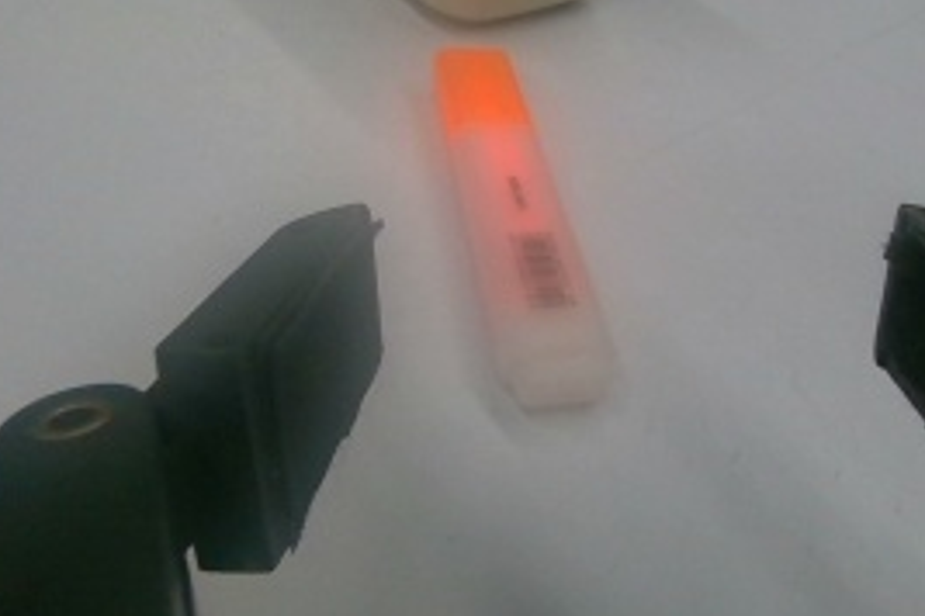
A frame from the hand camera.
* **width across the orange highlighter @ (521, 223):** 2 centimetres.
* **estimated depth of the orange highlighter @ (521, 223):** 18 centimetres.
